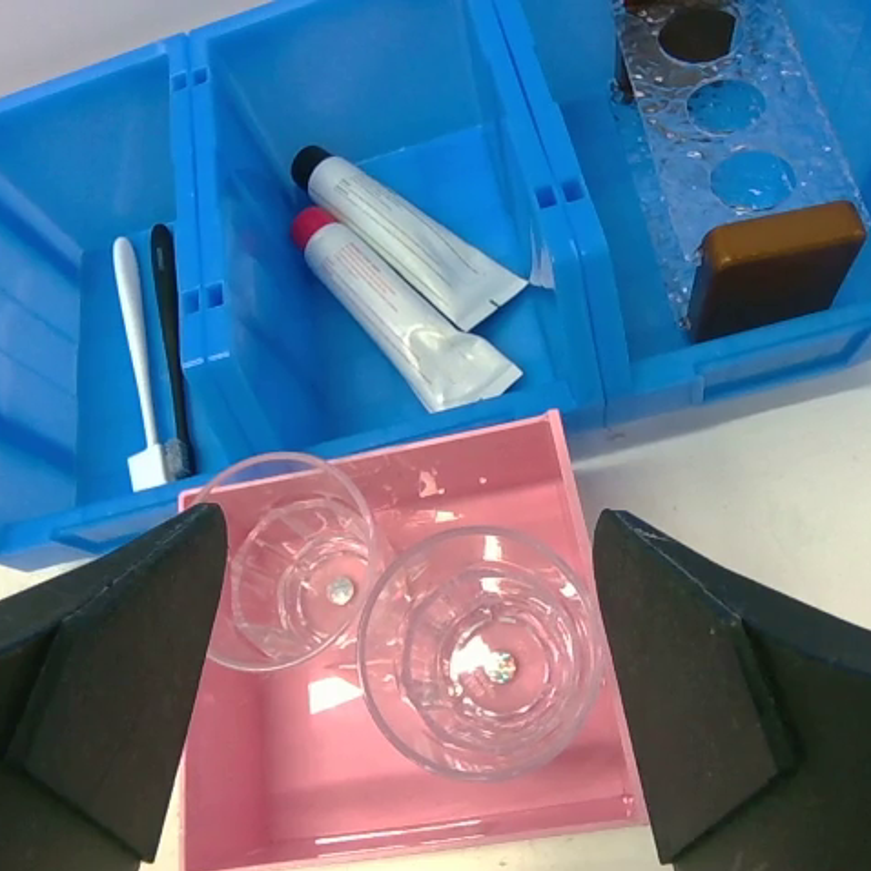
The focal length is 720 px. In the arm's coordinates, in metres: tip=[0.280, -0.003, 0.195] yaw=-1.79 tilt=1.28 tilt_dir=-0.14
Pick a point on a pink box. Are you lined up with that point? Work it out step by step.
Pink box: pixel (563, 476)
Going straight down, the gripper lands at: (512, 643)
Gap right in the image ≈ 0.029 m
Gap up in the image ≈ 0.052 m
Image right, in the arm's axes = (cos(yaw), sin(yaw)) = (cos(-1.79), sin(-1.79)) = (-0.217, -0.976)
Image up, in the arm's axes = (-sin(yaw), cos(yaw)) = (0.976, -0.217)
Move = gap right × image right + gap up × image up = 0.029 × (-0.217, -0.976) + 0.052 × (0.976, -0.217) = (0.044, -0.040) m
New position = tip + move = (0.280, -0.003) + (0.044, -0.040) = (0.324, -0.043) m
Length of the move = √(0.044² + (-0.040)²) = 0.059 m
Lined up (within 0.02 m)? 0.059 ≥ 0.02, so no
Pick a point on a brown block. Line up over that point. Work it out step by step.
Brown block: pixel (775, 266)
Going straight down, the gripper lands at: (512, 643)
Gap right in the image ≈ 0.120 m
Gap up in the image ≈ 0.135 m
Image right, in the arm's axes = (cos(yaw), sin(yaw)) = (cos(-1.79), sin(-1.79)) = (-0.217, -0.976)
Image up, in the arm's axes = (-sin(yaw), cos(yaw)) = (0.976, -0.217)
Move = gap right × image right + gap up × image up = 0.120 × (-0.217, -0.976) + 0.135 × (0.976, -0.217) = (0.106, -0.146) m
New position = tip + move = (0.280, -0.003) + (0.106, -0.146) = (0.386, -0.149) m
Length of the move = √(0.106² + (-0.146)²) = 0.180 m
Lined up before the move (within 0.02 m)? 0.180 ≥ 0.02, so no
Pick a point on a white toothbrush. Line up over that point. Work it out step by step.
White toothbrush: pixel (137, 347)
Going straight down, the gripper lands at: (512, 643)
Gap right in the image ≈ -0.211 m
Gap up in the image ≈ 0.171 m
Image right, in the arm's axes = (cos(yaw), sin(yaw)) = (cos(-1.79), sin(-1.79)) = (-0.217, -0.976)
Image up, in the arm's axes = (-sin(yaw), cos(yaw)) = (0.976, -0.217)
Move = gap right × image right + gap up × image up = -0.211 × (-0.217, -0.976) + 0.171 × (0.976, -0.217) = (0.213, 0.169) m
New position = tip + move = (0.280, -0.003) + (0.213, 0.169) = (0.493, 0.166) m
Length of the move = √(0.213² + 0.169²) = 0.272 m
Lined up before the move (within 0.02 m)? 0.272 ≥ 0.02, so no
